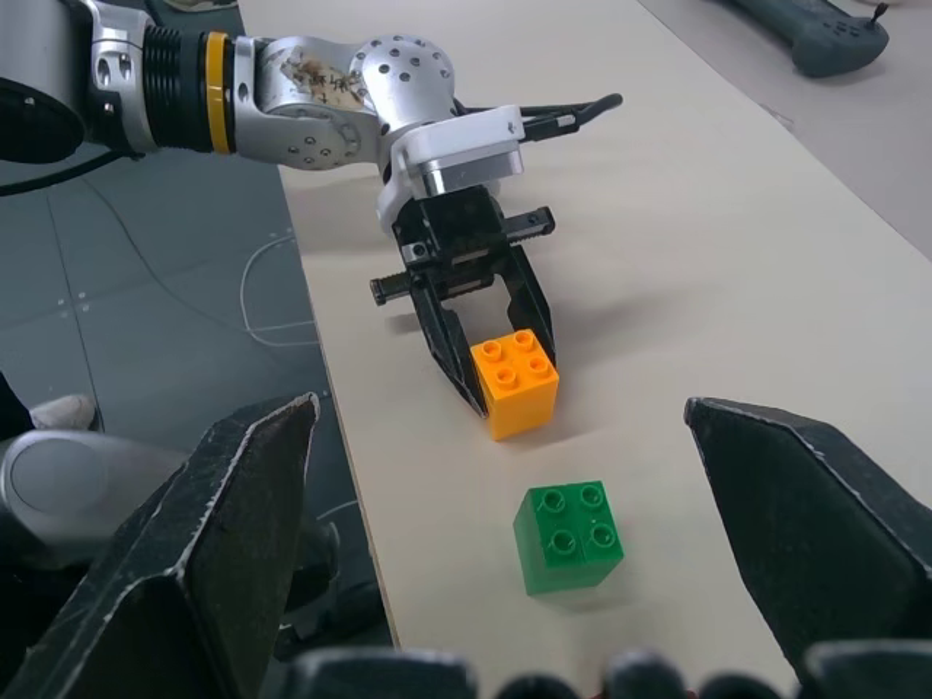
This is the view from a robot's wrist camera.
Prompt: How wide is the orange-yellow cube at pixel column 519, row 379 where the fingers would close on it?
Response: Somewhere near 34 mm.

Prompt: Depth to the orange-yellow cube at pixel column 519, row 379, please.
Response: The camera is 251 mm from the orange-yellow cube at pixel column 519, row 379.

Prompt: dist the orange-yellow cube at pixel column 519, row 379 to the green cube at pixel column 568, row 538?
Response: 70 mm or so.

